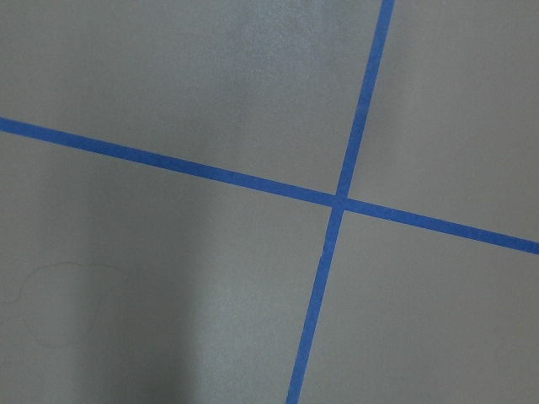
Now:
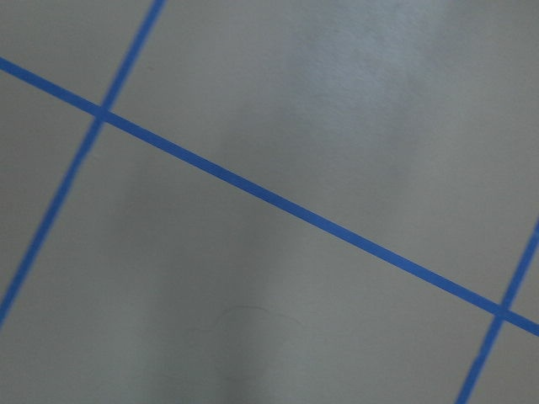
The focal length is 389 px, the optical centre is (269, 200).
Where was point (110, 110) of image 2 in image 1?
out of view
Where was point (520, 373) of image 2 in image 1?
[373, 262]
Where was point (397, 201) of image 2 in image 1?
[198, 106]
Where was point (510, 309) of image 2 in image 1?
[348, 197]
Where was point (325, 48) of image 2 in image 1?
out of view
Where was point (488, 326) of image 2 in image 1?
[328, 220]
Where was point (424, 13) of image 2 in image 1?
out of view
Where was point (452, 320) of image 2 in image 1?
[288, 223]
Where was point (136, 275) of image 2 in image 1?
out of view
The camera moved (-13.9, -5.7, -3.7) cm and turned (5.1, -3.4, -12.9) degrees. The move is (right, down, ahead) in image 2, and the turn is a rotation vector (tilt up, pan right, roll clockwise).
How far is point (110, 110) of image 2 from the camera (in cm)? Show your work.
In image 1: out of view, so can't triangulate
Depth ≈ 35.2 cm
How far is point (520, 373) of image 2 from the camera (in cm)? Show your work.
In image 1: (373, 262)
Lens distortion: small
Corrected for the turn = (373, 262) rotated by (-5.1, 3.4, 12.9) degrees = (379, 325)
Parallax in x = 379 − 520 = -141 px
Pixels from centre = 379 − 269 = 110 px
Depth = (focal length × move right − pixels from centre × move ahead) / parallax = (389 × (-13.9) − 110 × (-3.7)) / (-141) = (-5407.1 − (-407)) / (-141) = -5000.1 / (-141) = 35.5 cm
